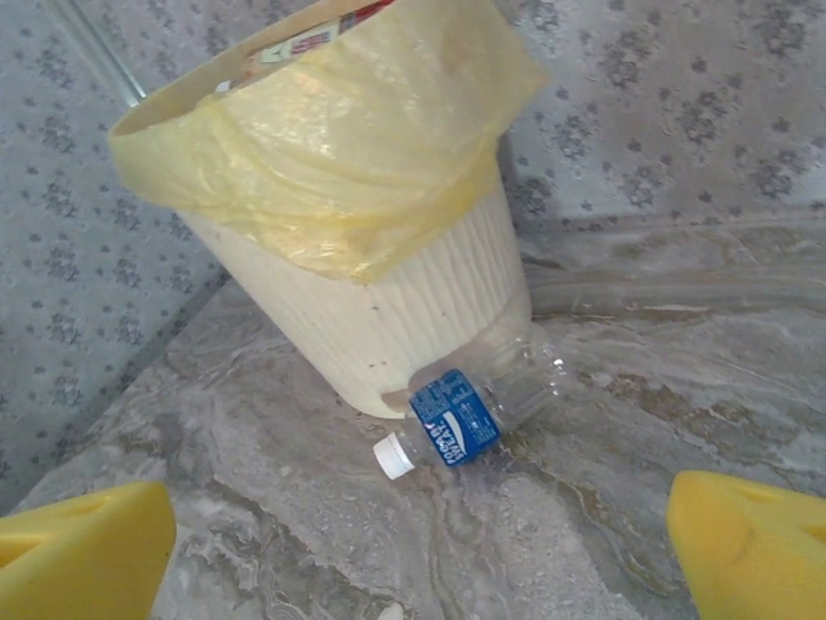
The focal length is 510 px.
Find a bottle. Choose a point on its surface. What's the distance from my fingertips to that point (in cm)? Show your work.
Where the fingertips would meet: at (420, 501), depth ~ 9.3 cm
Bottle: at (474, 403), depth ~ 36.2 cm
Ahead = object depth - fingertip depth = 36.2 - 9.3 = 26.9 cm
Right of the fingertips ~ 4.2 cm
Down from the fingertips ~ 3.1 cm
Straight-line distance = sqrt(ahead**2 + right**2 + down**2) = sqrt(26.9**2 + 4.2**2 + 3.1**2) = 27.4 cm
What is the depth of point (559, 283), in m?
0.507
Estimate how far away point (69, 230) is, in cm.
68.3
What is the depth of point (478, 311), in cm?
39.4
